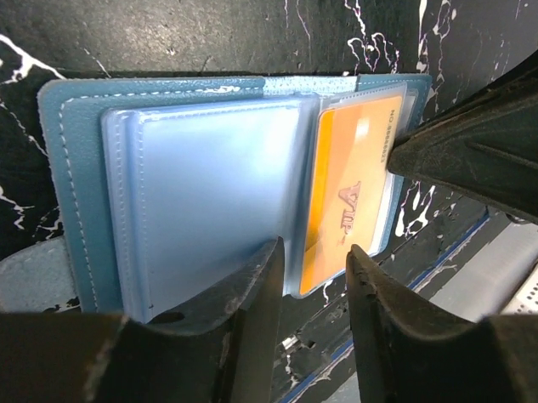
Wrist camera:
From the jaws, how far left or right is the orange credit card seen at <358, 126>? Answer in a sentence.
The horizontal offset in the image from the tool tip to the orange credit card seen at <358, 126> is 19 mm right.

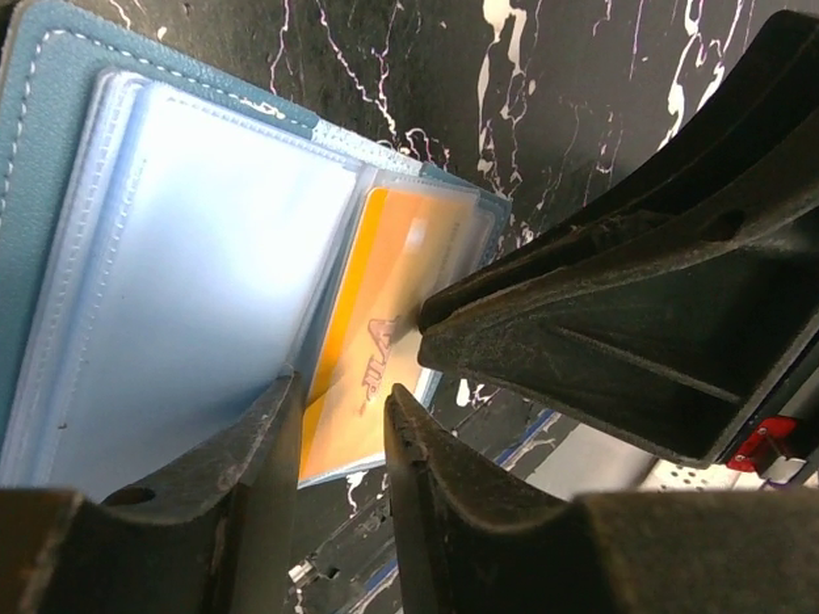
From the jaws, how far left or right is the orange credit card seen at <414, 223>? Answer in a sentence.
The horizontal offset in the image from the tool tip to the orange credit card seen at <414, 223> is 21 mm right.

